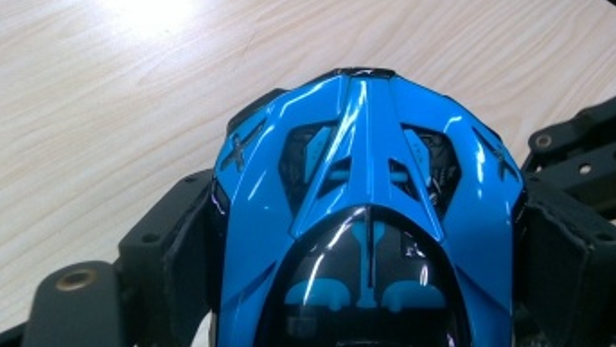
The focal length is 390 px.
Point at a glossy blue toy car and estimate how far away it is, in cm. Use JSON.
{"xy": [369, 191], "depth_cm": 7.2}
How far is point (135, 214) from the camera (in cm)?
21.7
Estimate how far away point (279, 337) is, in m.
0.07
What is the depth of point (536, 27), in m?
0.34
